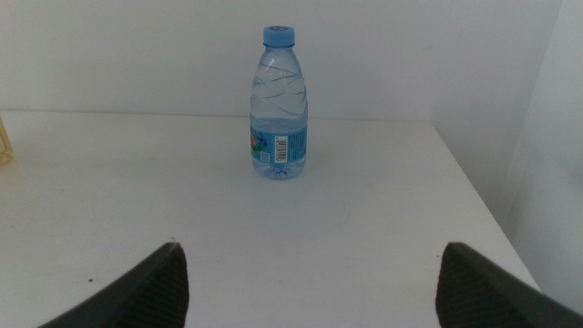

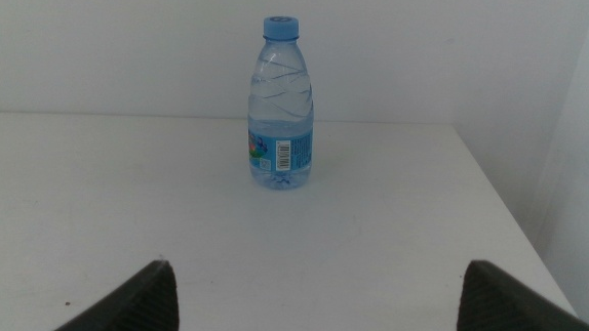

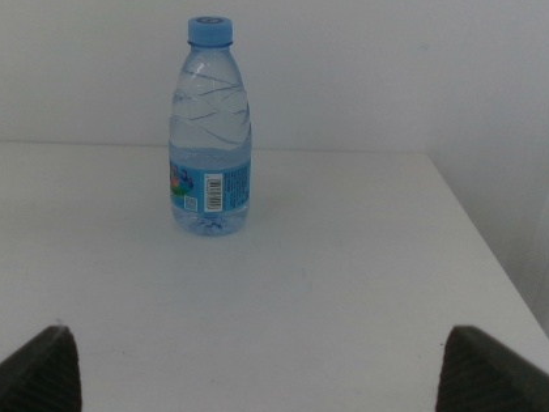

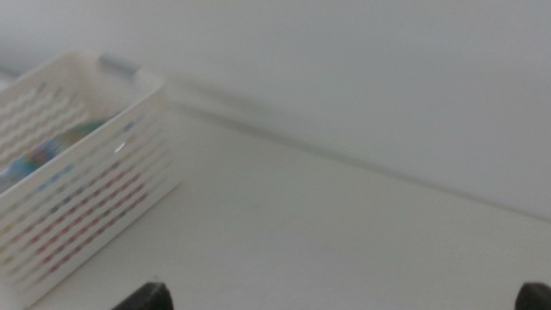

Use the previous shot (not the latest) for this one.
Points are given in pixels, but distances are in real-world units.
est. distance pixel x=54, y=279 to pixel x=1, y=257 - 2.1 inches.
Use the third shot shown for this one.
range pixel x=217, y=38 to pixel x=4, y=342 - 9.7 inches.
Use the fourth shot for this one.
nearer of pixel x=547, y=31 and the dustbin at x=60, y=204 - Pixel x=547, y=31.
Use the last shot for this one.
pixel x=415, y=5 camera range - 20.4 inches.
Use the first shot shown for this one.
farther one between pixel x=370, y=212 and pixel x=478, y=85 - Pixel x=478, y=85.
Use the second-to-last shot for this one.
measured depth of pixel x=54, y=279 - 16.1 inches.
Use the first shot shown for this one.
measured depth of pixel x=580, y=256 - 19.8 inches.
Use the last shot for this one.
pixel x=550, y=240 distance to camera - 21.9 inches.
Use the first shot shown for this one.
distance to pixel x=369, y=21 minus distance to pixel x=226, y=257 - 8.0 inches.
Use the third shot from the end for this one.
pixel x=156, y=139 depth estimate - 22.6 inches.
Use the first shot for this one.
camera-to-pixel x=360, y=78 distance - 23.9 inches.
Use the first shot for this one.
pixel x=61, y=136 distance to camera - 22.3 inches.
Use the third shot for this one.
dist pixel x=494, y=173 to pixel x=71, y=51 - 18.4 inches.
